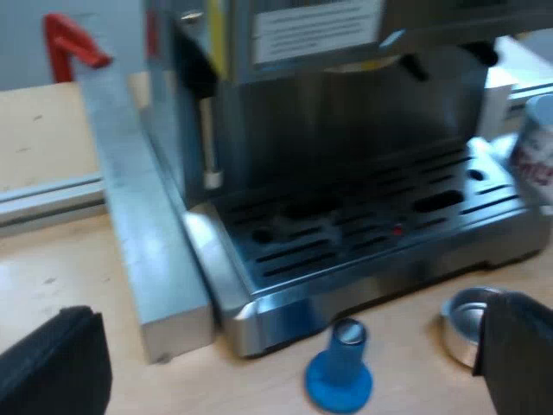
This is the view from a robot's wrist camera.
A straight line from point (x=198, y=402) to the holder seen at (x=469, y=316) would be twenty-two centimetres long.
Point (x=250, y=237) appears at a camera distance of forty-three centimetres.
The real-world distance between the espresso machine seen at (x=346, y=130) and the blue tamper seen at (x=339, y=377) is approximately twenty-two centimetres.
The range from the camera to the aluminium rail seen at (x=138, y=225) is forty-four centimetres.
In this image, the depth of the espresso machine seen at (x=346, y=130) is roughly forty-eight centimetres.
